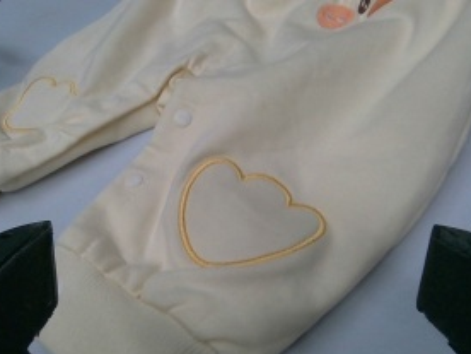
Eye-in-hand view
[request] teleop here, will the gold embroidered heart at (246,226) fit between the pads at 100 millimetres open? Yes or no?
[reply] yes
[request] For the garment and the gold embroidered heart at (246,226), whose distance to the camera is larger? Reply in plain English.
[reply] The garment, I'd say.
